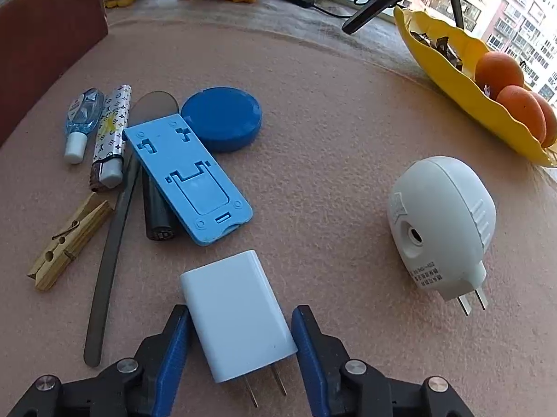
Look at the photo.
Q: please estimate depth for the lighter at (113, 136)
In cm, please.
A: 14.7cm or so.
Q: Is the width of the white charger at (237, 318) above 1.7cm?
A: Yep.
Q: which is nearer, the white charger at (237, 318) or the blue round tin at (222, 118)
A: Going with the white charger.
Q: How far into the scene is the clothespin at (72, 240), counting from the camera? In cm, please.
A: Depth: 12.6cm.
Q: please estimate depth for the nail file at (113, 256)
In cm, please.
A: 13.3cm, roughly.
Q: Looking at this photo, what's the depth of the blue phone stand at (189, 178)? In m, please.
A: I'd estimate 0.137m.
